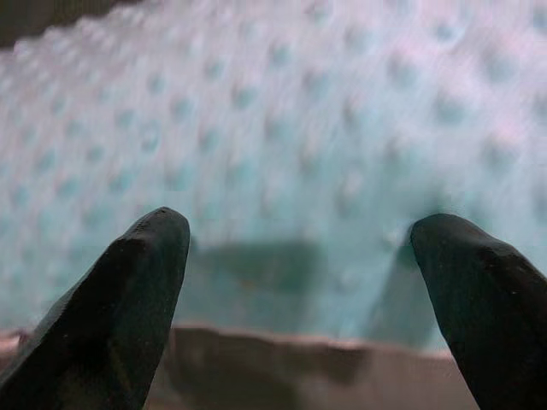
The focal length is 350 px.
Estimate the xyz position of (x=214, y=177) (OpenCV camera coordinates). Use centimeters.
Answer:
(-2.1, -0.9, 12.0)

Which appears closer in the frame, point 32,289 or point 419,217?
point 419,217

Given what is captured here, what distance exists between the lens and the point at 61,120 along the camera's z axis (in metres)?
0.147

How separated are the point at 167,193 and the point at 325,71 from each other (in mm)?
69

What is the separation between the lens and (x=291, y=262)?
11.4cm

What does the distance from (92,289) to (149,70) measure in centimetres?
10.2

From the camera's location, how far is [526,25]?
96 millimetres

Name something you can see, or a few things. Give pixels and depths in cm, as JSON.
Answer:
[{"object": "dotted fabric", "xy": [282, 127], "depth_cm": 11.3}]

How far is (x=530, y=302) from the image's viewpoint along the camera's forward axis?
2.38 inches

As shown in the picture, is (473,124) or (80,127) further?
(80,127)

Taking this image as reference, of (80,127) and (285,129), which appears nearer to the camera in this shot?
(285,129)

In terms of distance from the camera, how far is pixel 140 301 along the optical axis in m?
0.067

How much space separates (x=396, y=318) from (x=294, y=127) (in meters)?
0.069

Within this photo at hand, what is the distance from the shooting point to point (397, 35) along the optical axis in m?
0.105

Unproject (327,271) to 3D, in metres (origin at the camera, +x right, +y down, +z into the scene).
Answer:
(0.017, 0.022, 0.111)

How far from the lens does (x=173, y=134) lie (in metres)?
0.127

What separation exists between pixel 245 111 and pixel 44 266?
10.3cm

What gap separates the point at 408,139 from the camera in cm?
10.0
